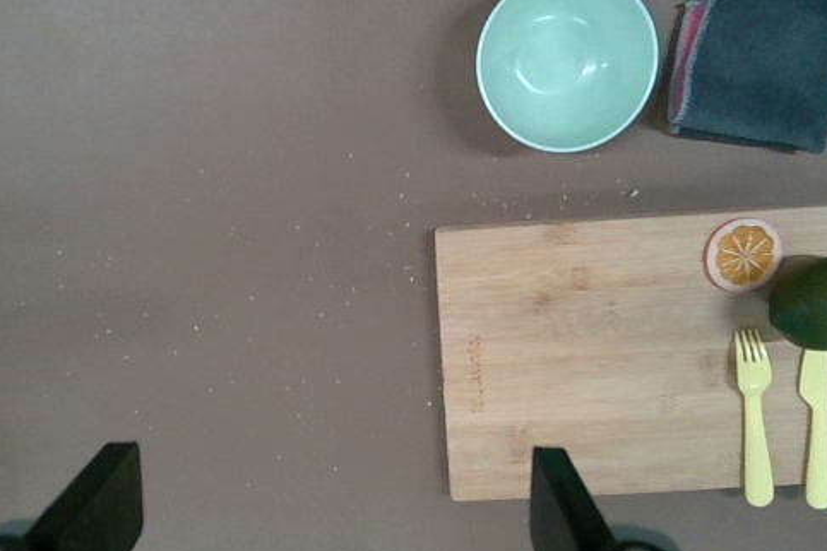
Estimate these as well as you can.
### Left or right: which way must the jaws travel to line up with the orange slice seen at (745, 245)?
The answer is right.

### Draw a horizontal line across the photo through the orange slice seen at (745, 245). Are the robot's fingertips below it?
Yes.

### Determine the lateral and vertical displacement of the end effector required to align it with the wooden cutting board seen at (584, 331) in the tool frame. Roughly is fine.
Go 17 cm right and 7 cm down.

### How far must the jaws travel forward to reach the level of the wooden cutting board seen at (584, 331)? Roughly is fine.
Approx. 35 cm.

